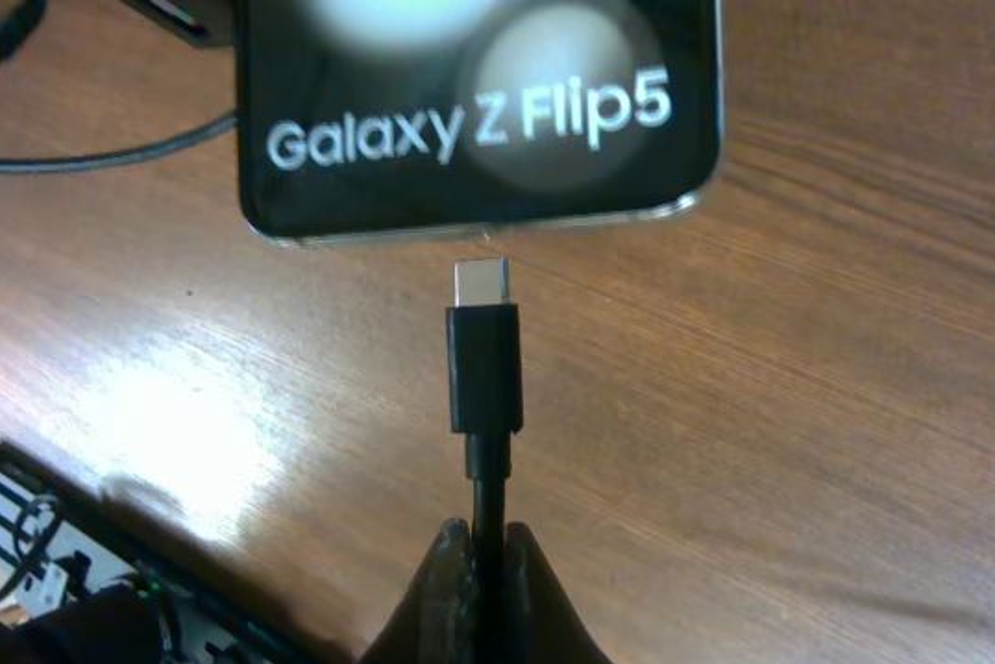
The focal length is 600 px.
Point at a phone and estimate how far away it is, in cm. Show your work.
Location: (452, 117)
Opposite edges: (239, 121), (722, 121)
Size in the image = 722 - 239 = 483 px
True size ~ 7.0 cm
Distance = focal length * true size / size in the image = 600 * 7.0 / 483 = 8.7 cm
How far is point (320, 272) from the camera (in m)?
0.359
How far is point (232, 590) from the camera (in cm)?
37.3
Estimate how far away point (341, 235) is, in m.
0.089
